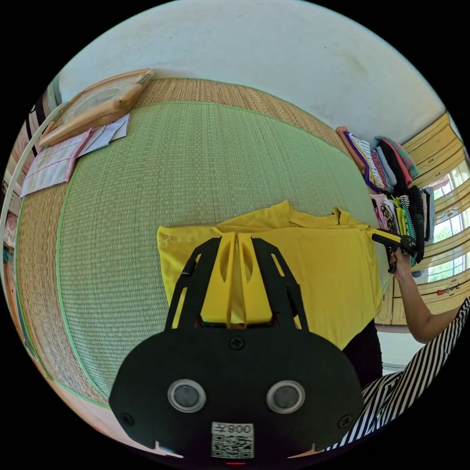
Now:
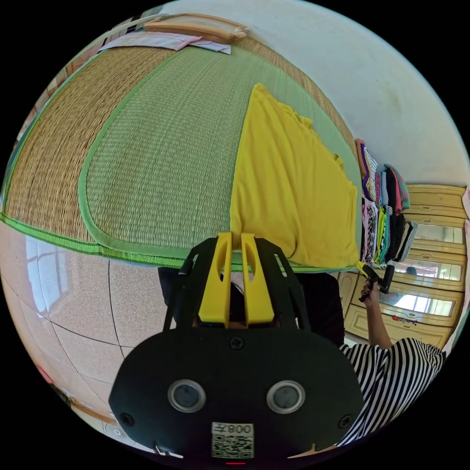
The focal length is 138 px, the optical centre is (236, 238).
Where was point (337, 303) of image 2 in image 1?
[370, 345]
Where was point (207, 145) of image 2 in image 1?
hidden
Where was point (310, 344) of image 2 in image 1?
on the gripper
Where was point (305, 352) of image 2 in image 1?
on the gripper
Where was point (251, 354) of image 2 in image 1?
on the gripper
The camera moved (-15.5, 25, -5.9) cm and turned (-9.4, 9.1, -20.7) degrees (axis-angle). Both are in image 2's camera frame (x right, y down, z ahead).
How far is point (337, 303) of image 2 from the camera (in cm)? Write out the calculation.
Same point in image 1: (370, 345)
Lens distortion: too large to triangulate
Depth ~ 51.0 cm
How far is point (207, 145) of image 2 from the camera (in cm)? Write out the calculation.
Same point in image 1: hidden, so can't triangulate
Depth ~ 21.2 cm
